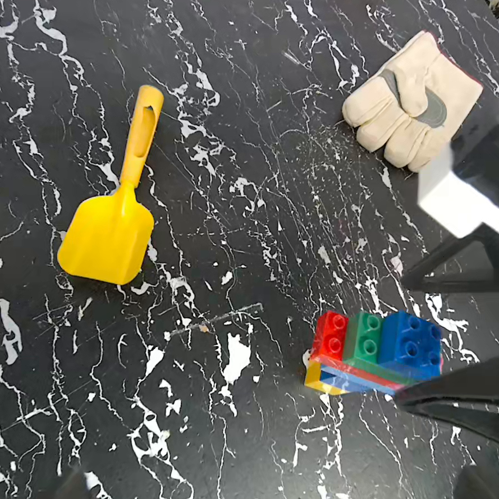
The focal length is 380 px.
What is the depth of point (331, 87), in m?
0.500
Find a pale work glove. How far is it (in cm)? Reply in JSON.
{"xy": [408, 107], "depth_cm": 50.7}
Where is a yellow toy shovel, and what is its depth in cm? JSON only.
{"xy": [105, 243], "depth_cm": 32.8}
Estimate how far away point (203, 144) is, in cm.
41.7
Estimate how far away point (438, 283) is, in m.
0.270
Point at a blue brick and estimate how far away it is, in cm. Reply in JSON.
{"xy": [408, 353], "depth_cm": 22.8}
